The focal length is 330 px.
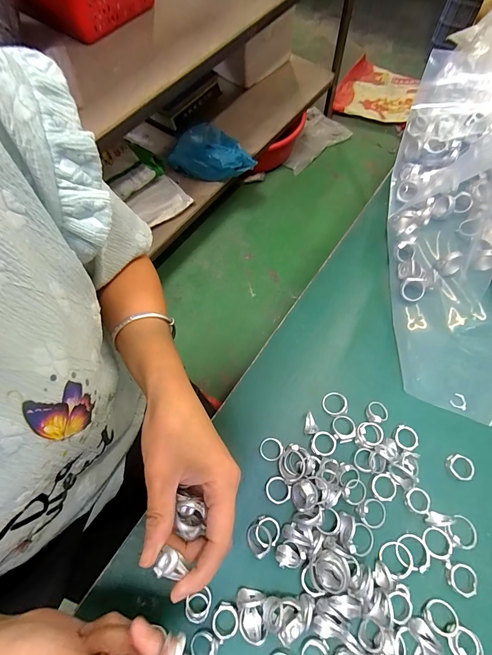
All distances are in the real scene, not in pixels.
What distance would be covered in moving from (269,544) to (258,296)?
96.1 centimetres

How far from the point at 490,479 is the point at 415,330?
0.154 m

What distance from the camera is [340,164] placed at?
4.657ft

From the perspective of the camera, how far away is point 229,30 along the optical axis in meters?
0.831

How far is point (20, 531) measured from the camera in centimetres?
21.9

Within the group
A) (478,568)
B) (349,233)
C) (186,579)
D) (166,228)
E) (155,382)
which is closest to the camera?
(186,579)

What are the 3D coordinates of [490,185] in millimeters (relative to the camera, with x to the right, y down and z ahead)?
(290, -169, 387)

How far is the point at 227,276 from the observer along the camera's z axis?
1.230 meters

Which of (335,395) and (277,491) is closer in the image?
(277,491)

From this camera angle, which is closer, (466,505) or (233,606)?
(233,606)

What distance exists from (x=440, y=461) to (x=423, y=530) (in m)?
0.063

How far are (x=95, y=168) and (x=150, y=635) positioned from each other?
0.961 feet

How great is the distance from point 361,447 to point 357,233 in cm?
25.3

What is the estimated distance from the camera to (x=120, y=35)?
2.794ft

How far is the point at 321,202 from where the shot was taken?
54.45 inches

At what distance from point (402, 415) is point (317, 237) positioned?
42.61 inches

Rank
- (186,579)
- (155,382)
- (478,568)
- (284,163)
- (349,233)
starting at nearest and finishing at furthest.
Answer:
(186,579)
(155,382)
(478,568)
(349,233)
(284,163)

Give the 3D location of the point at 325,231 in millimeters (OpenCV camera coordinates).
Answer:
(316, -384, 1313)

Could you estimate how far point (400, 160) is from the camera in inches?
17.57

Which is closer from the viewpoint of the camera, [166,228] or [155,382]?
[155,382]

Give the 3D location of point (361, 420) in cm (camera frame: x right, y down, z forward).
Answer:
(11.3, 9.1, 31.9)

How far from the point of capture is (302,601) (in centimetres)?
25.8

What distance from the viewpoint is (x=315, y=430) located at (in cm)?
30.7
